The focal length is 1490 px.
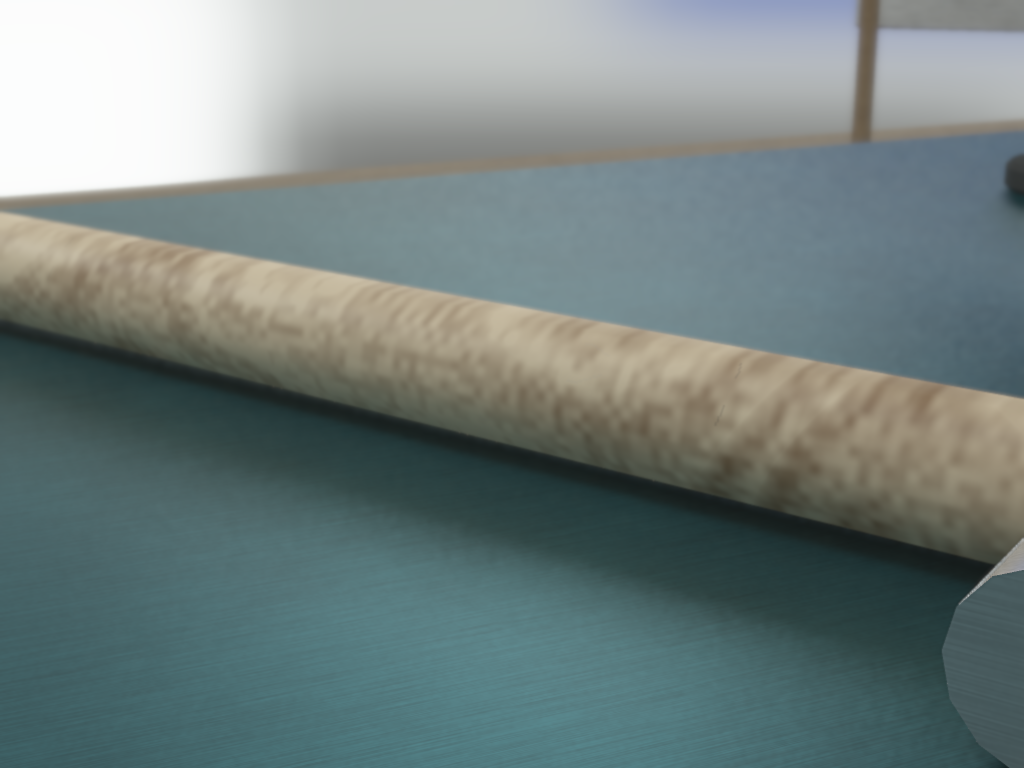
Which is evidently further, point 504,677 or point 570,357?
point 570,357

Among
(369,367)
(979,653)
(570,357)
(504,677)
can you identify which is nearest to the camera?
(979,653)

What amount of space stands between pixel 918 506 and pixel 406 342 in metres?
0.097

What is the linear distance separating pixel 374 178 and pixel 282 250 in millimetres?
4317

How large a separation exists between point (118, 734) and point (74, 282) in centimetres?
16.1

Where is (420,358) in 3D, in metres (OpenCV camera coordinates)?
(-0.016, -0.005, 0.266)

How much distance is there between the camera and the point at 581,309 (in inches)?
14.29

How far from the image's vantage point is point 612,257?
0.416 meters

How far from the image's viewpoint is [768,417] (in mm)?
228

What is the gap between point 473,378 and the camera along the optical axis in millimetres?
259

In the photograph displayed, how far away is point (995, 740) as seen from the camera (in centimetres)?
17.0

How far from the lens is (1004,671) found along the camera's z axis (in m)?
0.167

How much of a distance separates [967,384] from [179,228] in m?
0.251

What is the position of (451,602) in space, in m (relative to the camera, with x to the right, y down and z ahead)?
(-0.009, 0.031, 0.212)

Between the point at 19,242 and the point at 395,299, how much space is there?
0.350 feet

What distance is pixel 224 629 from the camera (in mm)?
204

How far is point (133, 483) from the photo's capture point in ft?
0.840

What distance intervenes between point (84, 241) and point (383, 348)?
0.302 ft

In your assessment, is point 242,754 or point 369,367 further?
point 369,367

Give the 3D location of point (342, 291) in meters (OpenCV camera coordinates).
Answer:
(-0.032, -0.018, 0.282)

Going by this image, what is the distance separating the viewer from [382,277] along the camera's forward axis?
39.5 cm

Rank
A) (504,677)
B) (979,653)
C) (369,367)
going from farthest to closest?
(369,367), (504,677), (979,653)

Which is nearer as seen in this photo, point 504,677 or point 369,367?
point 504,677
